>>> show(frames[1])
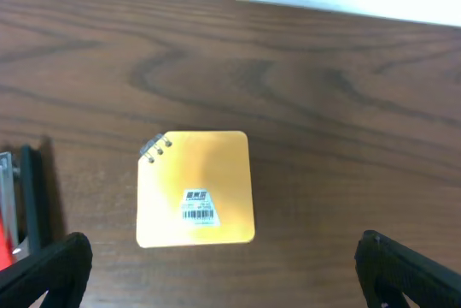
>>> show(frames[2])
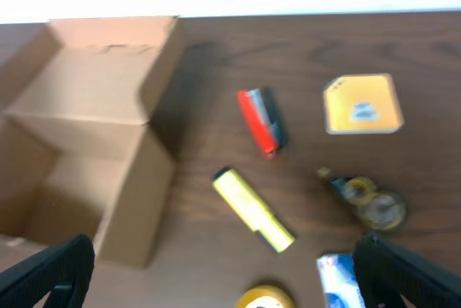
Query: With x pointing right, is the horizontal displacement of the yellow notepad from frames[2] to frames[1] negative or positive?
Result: negative
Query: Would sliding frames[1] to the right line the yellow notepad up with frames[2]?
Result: yes
